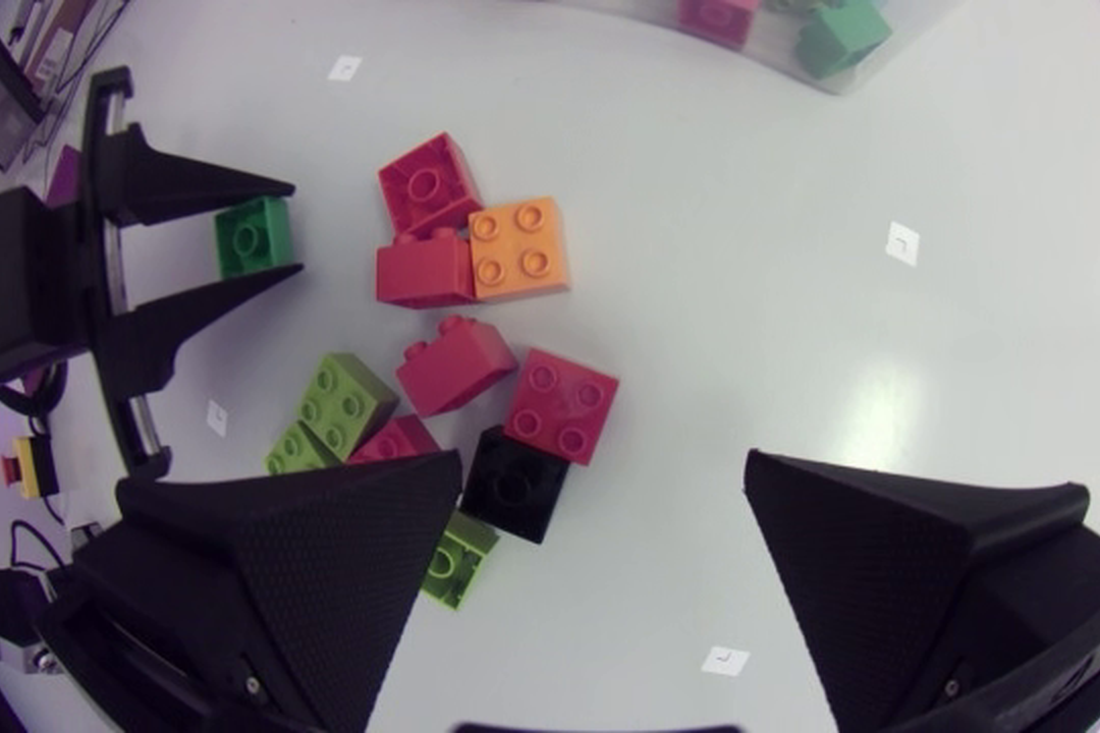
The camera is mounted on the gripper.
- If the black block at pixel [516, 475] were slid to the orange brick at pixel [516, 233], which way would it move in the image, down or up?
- Up
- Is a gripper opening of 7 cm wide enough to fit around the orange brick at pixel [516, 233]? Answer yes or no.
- Yes
